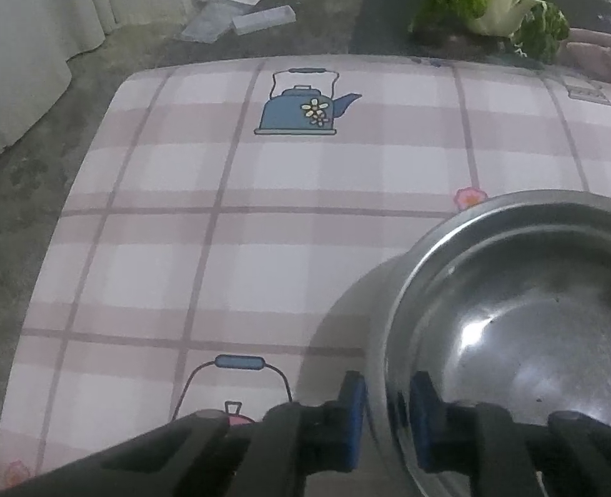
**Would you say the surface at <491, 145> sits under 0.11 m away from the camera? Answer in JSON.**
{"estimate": false}

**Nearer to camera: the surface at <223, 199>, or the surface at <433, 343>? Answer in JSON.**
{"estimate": "surface at <433, 343>"}

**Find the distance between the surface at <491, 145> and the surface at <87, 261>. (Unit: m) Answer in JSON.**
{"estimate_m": 0.25}

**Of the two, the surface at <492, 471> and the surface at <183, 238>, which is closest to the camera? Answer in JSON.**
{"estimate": "surface at <492, 471>"}

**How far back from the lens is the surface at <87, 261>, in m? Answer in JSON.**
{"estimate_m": 0.25}

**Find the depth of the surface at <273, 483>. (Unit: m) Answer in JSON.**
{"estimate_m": 0.07}

